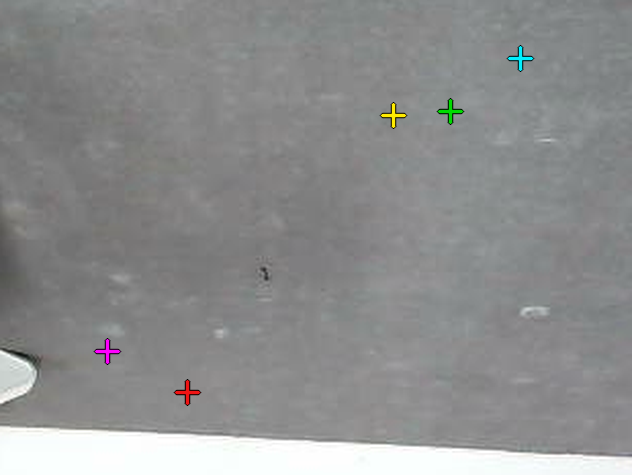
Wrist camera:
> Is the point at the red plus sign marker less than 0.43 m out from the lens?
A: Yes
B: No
B
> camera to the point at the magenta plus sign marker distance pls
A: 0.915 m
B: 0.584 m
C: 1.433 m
B
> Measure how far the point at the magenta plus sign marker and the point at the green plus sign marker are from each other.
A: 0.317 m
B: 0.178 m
A
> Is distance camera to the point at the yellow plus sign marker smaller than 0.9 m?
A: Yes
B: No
A
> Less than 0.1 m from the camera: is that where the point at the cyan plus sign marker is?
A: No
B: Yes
A
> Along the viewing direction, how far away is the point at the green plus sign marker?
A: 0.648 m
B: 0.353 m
B
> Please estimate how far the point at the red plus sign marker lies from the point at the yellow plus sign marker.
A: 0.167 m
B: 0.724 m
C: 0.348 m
C
